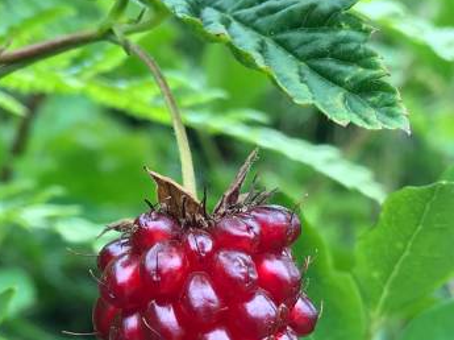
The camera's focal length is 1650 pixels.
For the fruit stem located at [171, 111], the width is 0.1 centimetres.
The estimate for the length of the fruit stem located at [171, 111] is 1.8 centimetres.
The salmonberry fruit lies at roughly 15.7 centimetres from the camera.
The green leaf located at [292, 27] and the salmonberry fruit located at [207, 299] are 2.7 centimetres apart.
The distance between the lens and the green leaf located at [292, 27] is 15.5 centimetres.
